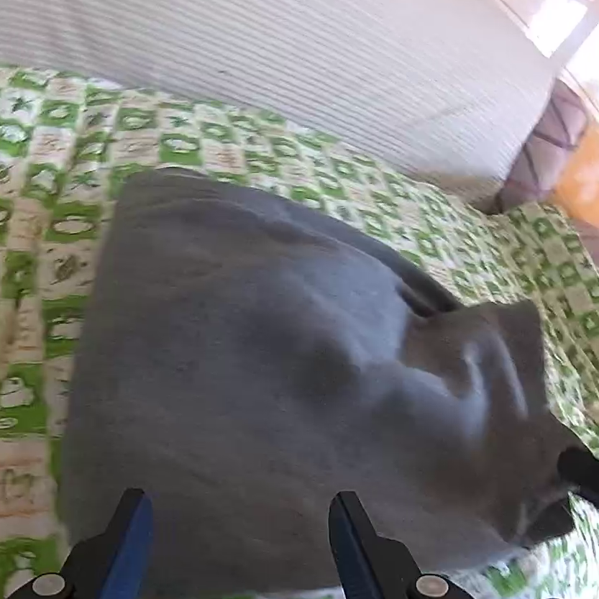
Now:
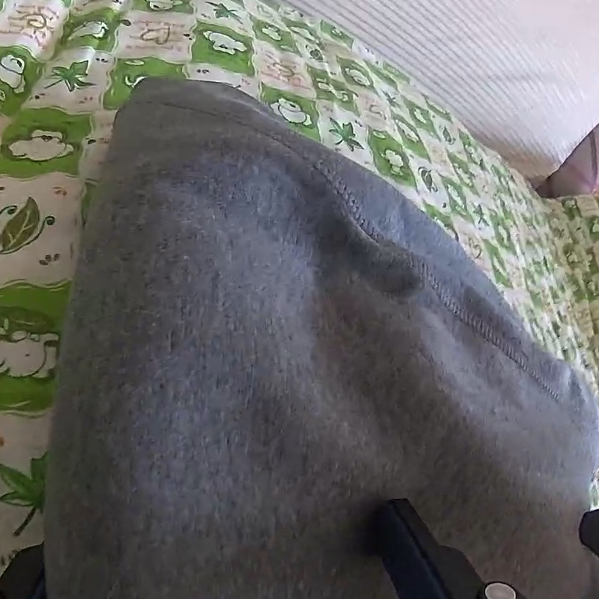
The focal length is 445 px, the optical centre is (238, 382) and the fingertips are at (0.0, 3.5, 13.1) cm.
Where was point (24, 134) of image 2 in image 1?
[61, 218]
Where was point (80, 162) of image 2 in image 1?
[97, 233]
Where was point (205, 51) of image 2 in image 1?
[168, 154]
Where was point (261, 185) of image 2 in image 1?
[194, 228]
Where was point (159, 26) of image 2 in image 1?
[137, 140]
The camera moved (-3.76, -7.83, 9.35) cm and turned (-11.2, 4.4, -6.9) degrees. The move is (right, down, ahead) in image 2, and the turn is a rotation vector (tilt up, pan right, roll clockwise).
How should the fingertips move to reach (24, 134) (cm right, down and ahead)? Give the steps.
In image 1: (61, 218)
Lens distortion: too large to triangulate
Depth by eye ≈ 14.8 cm
Right of the camera ≈ -8.9 cm
Down from the camera ≈ -10.3 cm
Offset = (right, down, depth) − fingertips = (-8.9, -10.3, 14.8) − (0.0, 3.5, 13.1) = (-8.9, -13.8, 1.7) cm
Between the fingers? no
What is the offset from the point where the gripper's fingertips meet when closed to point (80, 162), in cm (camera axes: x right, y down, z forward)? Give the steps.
In image 1: (97, 233)
Lens distortion: too large to triangulate
Depth by eye ≈ 15.4 cm
Right of the camera ≈ -6.3 cm
Down from the camera ≈ -8.8 cm
Offset = (right, down, depth) − fingertips = (-6.3, -8.8, 15.4) − (0.0, 3.5, 13.1) = (-6.3, -12.3, 2.3) cm
Between the fingers? no
